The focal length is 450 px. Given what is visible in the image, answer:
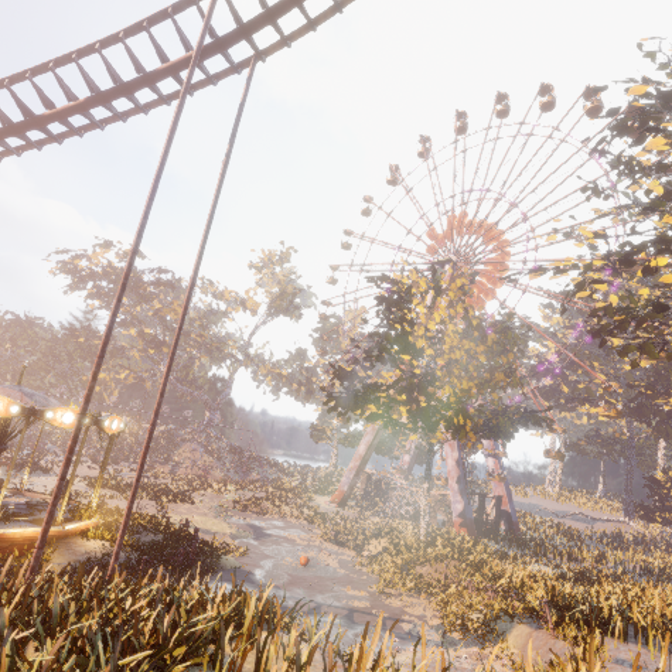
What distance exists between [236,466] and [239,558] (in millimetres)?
41213

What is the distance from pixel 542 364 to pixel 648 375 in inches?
625

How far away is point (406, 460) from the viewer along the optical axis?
50.9 metres

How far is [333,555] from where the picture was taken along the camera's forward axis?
26100 mm

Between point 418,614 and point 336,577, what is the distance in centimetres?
473

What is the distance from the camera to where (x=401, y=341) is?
2626 centimetres

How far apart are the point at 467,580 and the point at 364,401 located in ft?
42.0

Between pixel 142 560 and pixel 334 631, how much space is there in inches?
266

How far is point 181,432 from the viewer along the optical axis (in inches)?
2497

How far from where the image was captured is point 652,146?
25.4m

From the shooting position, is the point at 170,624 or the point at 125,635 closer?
the point at 125,635

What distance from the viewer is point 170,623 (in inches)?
336

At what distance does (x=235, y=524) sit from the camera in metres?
30.3

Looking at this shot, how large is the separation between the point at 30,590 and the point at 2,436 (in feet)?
34.0

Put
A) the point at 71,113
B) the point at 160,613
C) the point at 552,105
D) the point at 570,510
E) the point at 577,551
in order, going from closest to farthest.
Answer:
the point at 160,613
the point at 71,113
the point at 577,551
the point at 552,105
the point at 570,510

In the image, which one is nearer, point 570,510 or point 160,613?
point 160,613

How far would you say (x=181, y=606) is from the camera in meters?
9.23

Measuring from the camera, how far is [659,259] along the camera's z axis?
801 inches

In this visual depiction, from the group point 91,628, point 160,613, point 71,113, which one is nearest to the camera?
point 91,628

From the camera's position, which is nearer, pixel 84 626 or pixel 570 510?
pixel 84 626

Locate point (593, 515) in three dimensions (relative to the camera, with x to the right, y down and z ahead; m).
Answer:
(36.90, 25.72, 62.75)

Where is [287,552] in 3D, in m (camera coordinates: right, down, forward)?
(-2.58, 11.97, 24.92)

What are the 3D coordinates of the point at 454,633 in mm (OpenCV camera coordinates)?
(4296, 10662, 15891)
